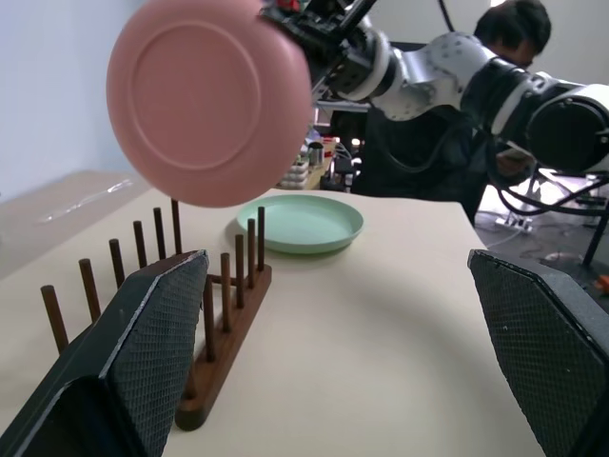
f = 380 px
How much distance lies between the spot at pixel (400, 75) and the spot at pixel (352, 95), point to point? In cm, please. Tell me briefly. Answer: distance from the spot at pixel (400, 75) to the spot at pixel (352, 95) is roughly 5.1 cm
How much distance lies between the spot at pixel (375, 394) and the spot at pixel (569, 330), point to point? In cm, please. Tell me briefly. Answer: distance from the spot at pixel (375, 394) to the spot at pixel (569, 330) is roughly 26.4 cm
How much distance lies between the spot at pixel (275, 328) and the spot at pixel (597, 149), point to point? In cm, please. Tell me briefly. Answer: distance from the spot at pixel (275, 328) to the spot at pixel (597, 149) is roughly 31.3 cm
